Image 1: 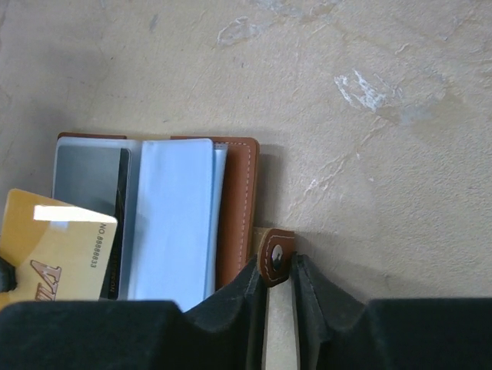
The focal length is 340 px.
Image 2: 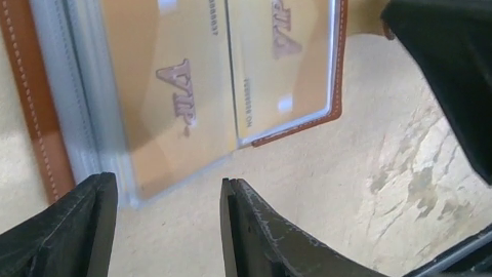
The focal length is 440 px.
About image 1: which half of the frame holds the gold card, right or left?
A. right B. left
B
